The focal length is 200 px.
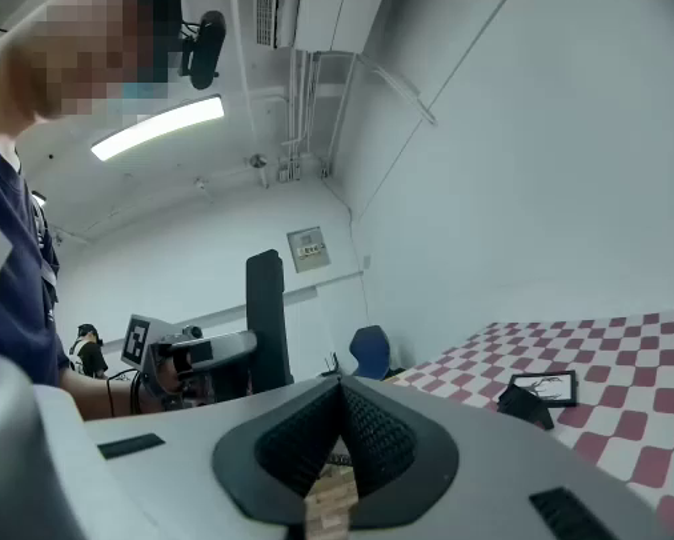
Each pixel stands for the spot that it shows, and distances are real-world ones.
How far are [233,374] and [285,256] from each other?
8.194ft

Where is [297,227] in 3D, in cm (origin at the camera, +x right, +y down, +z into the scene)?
(-53.9, -58.6, 271.2)

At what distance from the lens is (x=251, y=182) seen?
105.77 inches

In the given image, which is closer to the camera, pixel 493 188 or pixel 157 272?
pixel 493 188

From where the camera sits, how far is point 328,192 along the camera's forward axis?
2880 millimetres

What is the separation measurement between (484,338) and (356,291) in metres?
1.907

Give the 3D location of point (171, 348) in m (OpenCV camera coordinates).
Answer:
(-0.185, 0.086, 0.179)

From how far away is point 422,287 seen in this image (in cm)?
168.6

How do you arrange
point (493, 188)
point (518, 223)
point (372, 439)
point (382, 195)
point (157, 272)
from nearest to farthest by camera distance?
point (372, 439), point (518, 223), point (493, 188), point (382, 195), point (157, 272)

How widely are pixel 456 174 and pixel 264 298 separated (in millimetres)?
1298

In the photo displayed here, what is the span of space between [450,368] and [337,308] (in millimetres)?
1967

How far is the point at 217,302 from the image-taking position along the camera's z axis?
237.0cm

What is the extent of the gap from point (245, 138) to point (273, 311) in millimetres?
2627

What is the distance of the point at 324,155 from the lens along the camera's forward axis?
2567 millimetres

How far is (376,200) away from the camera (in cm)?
206.8

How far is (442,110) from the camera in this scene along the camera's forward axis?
0.938 meters

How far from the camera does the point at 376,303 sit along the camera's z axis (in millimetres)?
2649

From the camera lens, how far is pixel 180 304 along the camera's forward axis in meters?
2.277

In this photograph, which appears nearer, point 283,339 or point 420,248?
point 283,339

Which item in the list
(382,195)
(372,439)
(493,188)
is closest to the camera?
(372,439)

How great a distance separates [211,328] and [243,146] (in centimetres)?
233.4

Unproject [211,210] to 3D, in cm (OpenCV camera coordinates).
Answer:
(-179.9, -86.6, 257.3)
